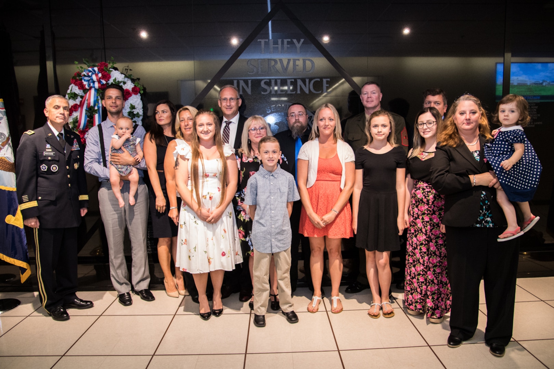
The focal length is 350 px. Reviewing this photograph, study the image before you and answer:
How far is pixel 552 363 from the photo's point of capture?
238 cm

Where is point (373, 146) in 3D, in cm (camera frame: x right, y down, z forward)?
(83, -33, 304)

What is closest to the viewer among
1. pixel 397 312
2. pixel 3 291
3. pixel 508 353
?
pixel 508 353

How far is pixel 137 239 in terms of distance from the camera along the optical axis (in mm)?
3428

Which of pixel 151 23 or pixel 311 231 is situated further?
pixel 151 23

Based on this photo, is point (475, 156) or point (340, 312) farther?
point (340, 312)

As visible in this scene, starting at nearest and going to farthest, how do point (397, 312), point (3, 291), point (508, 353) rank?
point (508, 353) → point (397, 312) → point (3, 291)

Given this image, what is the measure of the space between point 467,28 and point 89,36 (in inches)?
168

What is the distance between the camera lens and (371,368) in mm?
2357

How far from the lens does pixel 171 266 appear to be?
12.4 feet

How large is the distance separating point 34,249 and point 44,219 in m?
0.86

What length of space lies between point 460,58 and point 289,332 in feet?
11.5

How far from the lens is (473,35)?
4031 millimetres

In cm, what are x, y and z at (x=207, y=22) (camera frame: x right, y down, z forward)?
(-79, -184, 399)

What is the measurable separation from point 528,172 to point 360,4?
2653 millimetres

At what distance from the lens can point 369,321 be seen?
9.77 ft

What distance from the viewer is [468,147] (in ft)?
8.39

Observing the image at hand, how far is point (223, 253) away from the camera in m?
2.98

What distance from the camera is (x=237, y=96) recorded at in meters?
3.60

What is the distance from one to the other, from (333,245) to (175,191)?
5.02 feet

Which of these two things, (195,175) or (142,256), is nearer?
(195,175)

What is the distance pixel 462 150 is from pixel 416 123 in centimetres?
56

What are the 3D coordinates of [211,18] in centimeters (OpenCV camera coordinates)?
(-73, -187, 399)
